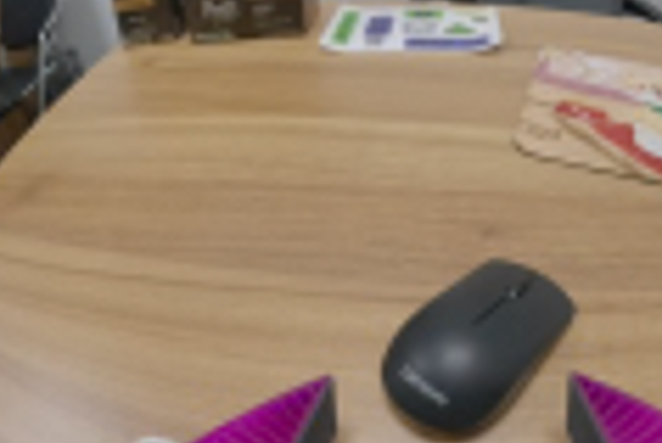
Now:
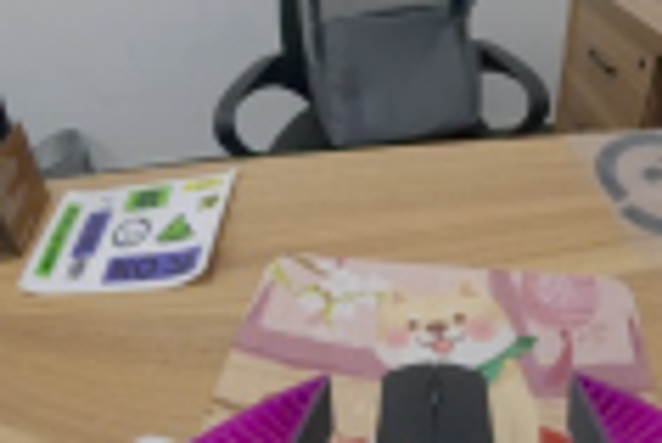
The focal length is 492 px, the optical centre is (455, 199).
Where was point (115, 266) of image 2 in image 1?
[411, 41]
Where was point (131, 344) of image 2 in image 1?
[448, 74]
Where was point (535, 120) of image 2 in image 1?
out of view
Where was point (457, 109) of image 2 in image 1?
hidden
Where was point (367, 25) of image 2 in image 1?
out of view
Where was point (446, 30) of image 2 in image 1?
out of view
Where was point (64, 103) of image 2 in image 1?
hidden
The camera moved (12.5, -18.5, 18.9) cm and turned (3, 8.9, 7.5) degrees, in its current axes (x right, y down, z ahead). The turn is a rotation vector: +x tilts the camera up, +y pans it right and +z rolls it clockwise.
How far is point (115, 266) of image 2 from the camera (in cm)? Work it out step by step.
In image 1: (411, 41)
Lens distortion: too large to triangulate
Estimated depth ≈ 31.6 cm
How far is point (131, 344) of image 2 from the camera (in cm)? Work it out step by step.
In image 1: (448, 74)
Lens distortion: too large to triangulate
Estimated depth ≈ 26.4 cm
